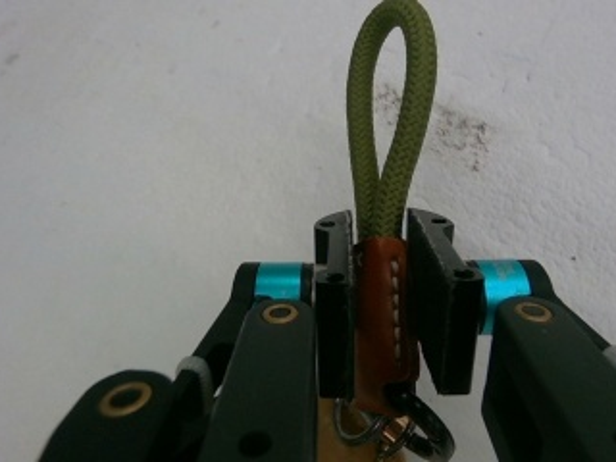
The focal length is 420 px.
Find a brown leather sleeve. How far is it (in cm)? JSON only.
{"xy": [385, 345], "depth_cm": 9.3}
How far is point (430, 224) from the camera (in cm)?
10.0
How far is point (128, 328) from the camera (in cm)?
15.8
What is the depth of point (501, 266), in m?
0.085
